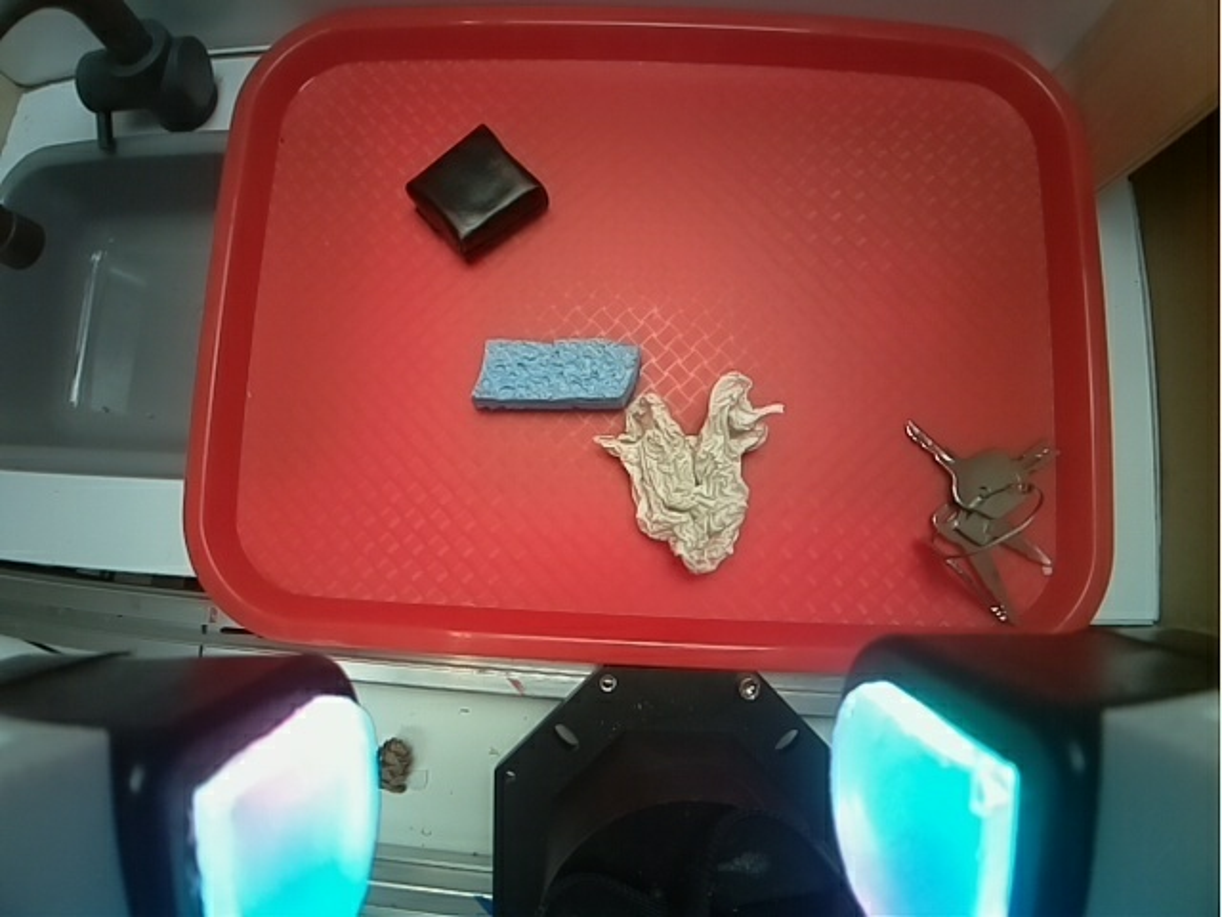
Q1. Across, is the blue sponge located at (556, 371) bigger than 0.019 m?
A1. yes

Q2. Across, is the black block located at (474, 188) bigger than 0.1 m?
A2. no

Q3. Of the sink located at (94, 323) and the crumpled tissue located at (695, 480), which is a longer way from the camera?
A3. the sink

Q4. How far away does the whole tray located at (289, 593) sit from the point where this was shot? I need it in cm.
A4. 28.3 cm

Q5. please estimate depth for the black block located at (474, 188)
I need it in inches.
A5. 11.2 in

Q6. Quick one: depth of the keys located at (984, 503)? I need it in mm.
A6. 271 mm

